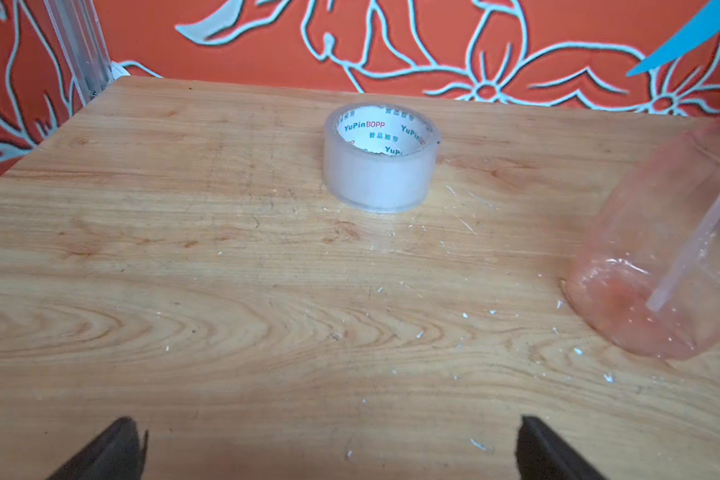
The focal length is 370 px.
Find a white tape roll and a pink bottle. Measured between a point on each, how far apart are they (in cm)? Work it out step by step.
White tape roll: pixel (381, 142), depth ≈ 34.5 cm
Pink bottle: pixel (698, 239), depth ≈ 17.5 cm
Gap across the image ≈ 14.9 cm
Depth gap = 34.5 − 17.5 = 17.0 cm
Distance = √(gap across the image² + depth gap²) = √(14.9² + 17.0²) = 22.6 cm
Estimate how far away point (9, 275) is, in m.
0.234
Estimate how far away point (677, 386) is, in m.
0.198
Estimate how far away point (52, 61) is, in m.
0.405
